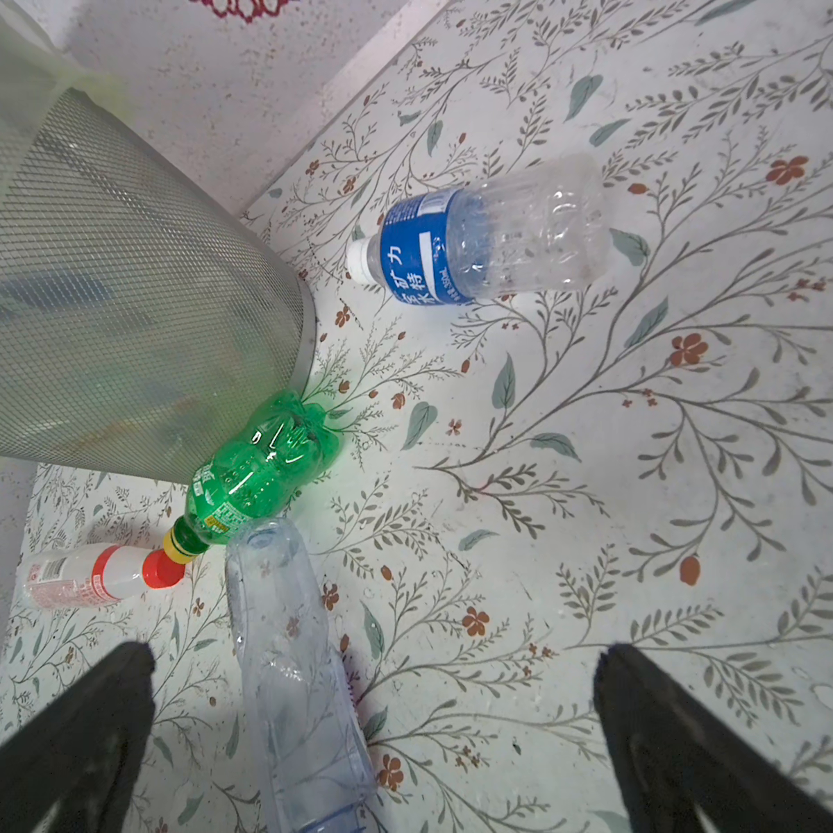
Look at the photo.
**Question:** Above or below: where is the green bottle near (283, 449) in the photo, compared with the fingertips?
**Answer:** above

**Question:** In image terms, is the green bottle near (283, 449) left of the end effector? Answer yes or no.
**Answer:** yes

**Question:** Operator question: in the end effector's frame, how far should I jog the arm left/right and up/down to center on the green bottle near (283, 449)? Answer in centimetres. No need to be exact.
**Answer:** left: 7; down: 7

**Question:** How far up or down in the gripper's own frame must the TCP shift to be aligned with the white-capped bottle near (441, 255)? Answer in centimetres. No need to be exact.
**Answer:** up: 4

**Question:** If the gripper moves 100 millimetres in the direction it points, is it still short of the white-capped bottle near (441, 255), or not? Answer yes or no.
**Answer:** yes

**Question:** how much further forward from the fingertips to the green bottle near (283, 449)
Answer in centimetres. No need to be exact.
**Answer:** 20

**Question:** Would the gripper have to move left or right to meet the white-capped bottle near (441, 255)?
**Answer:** right

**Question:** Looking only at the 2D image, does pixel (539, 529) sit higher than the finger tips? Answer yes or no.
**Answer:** yes

